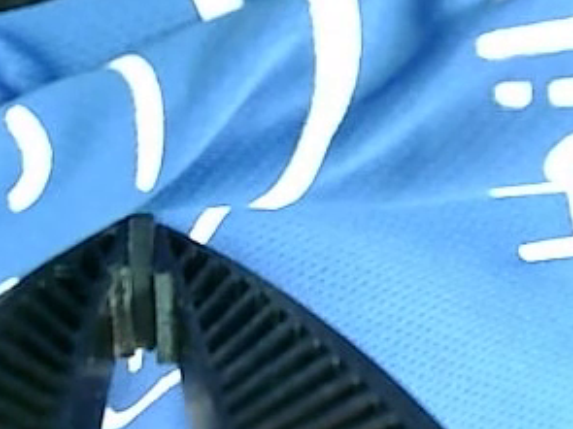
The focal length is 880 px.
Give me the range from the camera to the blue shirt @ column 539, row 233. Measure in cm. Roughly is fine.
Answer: 14
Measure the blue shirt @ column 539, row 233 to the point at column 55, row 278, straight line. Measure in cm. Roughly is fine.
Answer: 8
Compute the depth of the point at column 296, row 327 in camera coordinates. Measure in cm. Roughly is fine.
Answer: 10
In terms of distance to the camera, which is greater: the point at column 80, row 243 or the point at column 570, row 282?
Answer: point at column 570, row 282
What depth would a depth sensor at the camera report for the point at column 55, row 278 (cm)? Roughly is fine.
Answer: 11
